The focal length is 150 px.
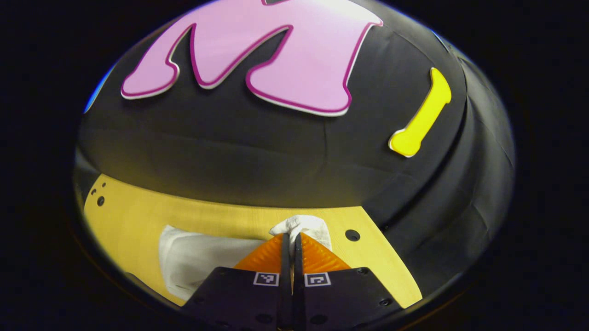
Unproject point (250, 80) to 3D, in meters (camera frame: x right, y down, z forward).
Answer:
(-0.050, -0.113, 0.133)

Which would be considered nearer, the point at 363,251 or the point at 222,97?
the point at 222,97

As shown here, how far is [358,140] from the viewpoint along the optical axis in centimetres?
24.5

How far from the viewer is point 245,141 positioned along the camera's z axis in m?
0.20

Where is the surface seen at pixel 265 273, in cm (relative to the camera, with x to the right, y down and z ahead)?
(-1.7, 7.0, 6.4)

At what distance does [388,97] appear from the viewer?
0.18 m

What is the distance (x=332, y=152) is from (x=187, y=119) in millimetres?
240

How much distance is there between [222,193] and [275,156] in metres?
0.16

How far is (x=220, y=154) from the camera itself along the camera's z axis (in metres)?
0.21

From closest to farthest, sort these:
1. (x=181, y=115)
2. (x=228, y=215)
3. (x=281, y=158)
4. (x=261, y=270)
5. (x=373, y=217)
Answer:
1. (x=261, y=270)
2. (x=181, y=115)
3. (x=281, y=158)
4. (x=228, y=215)
5. (x=373, y=217)

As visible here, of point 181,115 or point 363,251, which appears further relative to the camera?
point 363,251

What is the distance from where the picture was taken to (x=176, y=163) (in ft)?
0.67

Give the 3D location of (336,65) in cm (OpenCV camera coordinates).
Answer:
(5.1, -14.0, 13.0)

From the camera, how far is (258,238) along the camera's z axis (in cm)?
29.4

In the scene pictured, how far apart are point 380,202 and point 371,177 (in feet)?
0.83

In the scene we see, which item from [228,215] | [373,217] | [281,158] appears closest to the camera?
[281,158]

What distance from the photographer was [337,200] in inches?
16.35

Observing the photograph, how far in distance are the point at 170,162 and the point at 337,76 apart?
1.008 feet

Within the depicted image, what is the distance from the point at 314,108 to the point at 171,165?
0.27 m

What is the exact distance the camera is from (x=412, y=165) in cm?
35.2

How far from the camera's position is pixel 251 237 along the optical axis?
11.38 inches

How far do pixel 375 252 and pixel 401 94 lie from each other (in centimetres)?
53.0

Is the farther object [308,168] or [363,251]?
[363,251]
